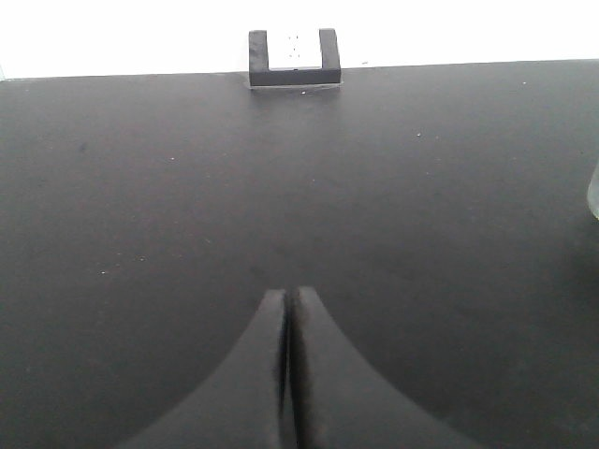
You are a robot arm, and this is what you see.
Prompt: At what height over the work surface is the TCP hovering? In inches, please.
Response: 5.4 in

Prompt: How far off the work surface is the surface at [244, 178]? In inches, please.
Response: 0.0 in

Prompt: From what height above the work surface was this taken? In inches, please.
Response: 8.9 in

